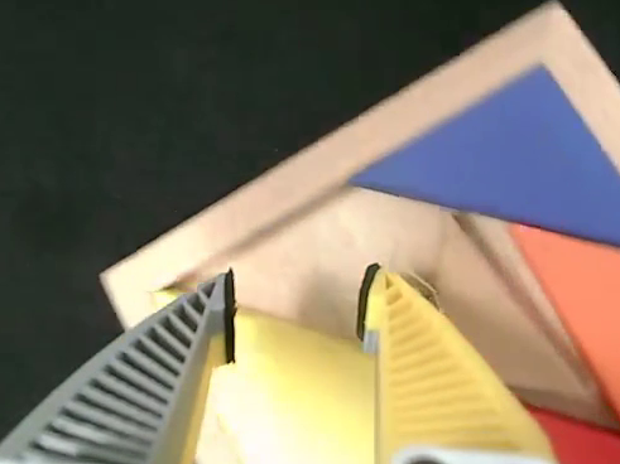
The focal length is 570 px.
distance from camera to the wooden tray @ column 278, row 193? It's 14.1 centimetres away.
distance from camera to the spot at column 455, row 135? It's 13.6 centimetres away.
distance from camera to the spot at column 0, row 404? It's 14.6 centimetres away.
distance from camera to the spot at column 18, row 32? It's 14.3 centimetres away.
